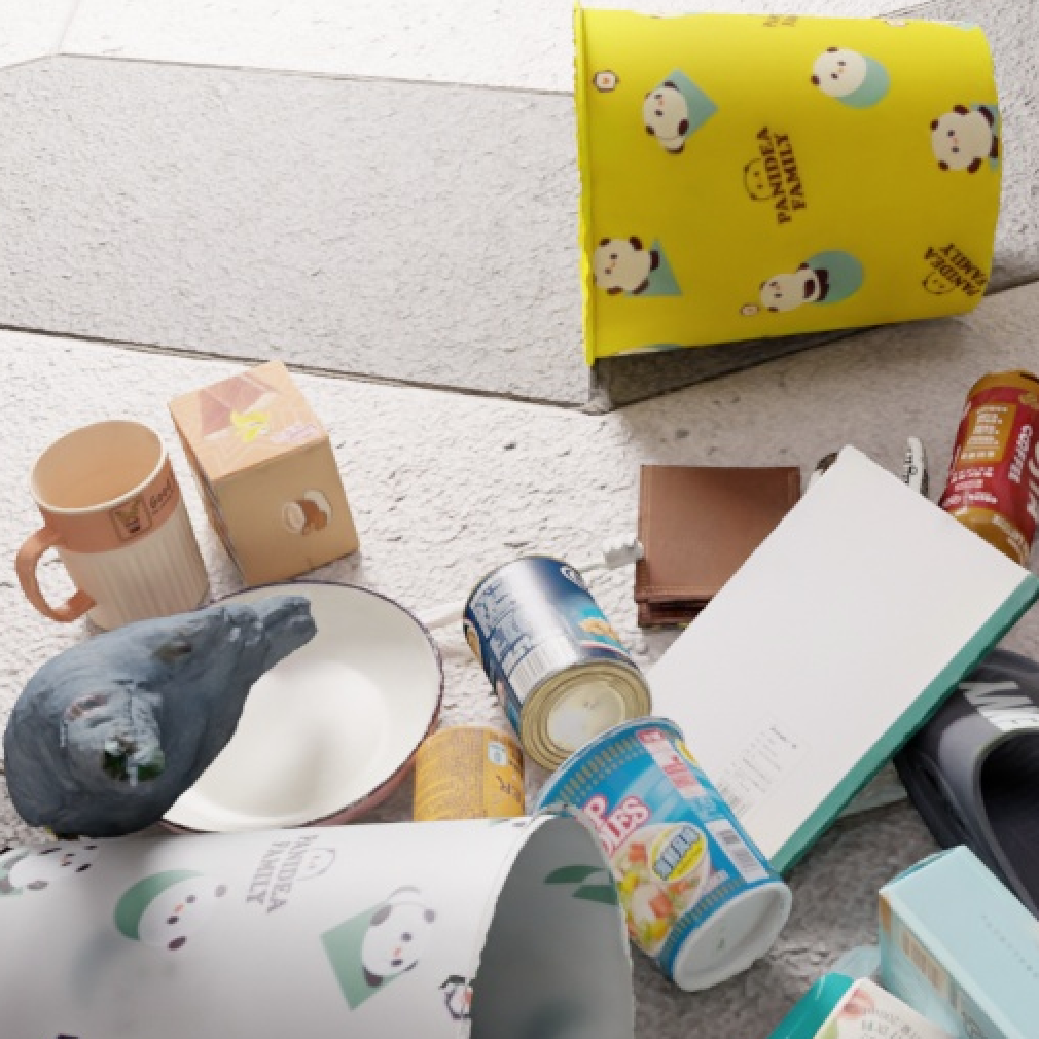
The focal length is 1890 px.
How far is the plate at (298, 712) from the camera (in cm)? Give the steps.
Endpoints: (166, 821), (428, 634)
True span: about 18.1 cm
Span in pixels = sqrt((428 - 166)^2 + (821 - 634)^2) = 322 px
Depth = focal length * true span / span in pixels = 1890 * 18.1 / 322 = 106.2 cm
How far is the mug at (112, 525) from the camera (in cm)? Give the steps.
Endpoints: (112, 420), (112, 628)
True span: about 12.5 cm
Span in pixels = 628 - 420 = 208 px
Depth = focal length * true span / span in pixels = 1890 * 12.5 / 208 = 113.6 cm
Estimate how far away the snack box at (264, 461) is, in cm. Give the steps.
Endpoints: (231, 376), (304, 574)
True span: about 13.1 cm
Span in pixels = sqrt((304 - 231)^2 + (574 - 376)^2) = 211 px
Depth = focal length * true span / span in pixels = 1890 * 13.1 / 211 = 117.3 cm
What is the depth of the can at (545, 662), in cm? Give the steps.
Endpoints: (496, 568), (595, 739)
True span: about 10.7 cm
Span in pixels = sqrt((595 - 496)^2 + (739 - 568)^2) = 198 px
Depth = focal length * true span / span in pixels = 1890 * 10.7 / 198 = 102.1 cm
